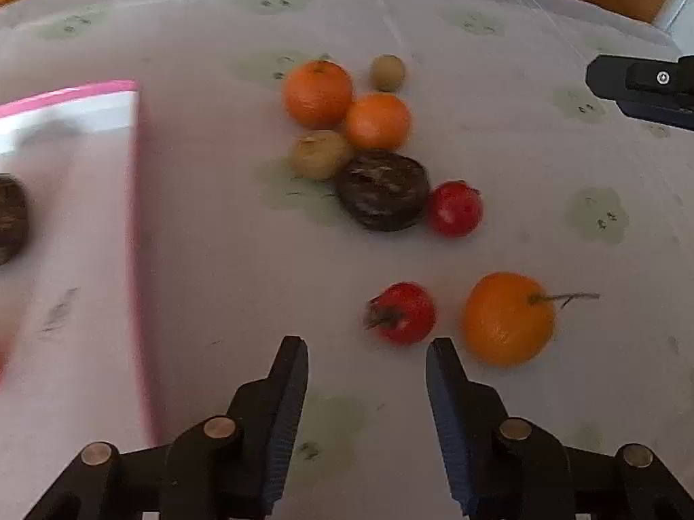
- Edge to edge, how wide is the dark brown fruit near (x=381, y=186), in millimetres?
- Approximately 44 mm
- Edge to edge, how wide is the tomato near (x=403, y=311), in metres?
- Approximately 0.026 m
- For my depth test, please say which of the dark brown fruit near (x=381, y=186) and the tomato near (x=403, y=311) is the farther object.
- The dark brown fruit
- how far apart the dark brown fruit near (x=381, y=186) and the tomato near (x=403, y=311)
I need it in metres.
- Approximately 0.060 m
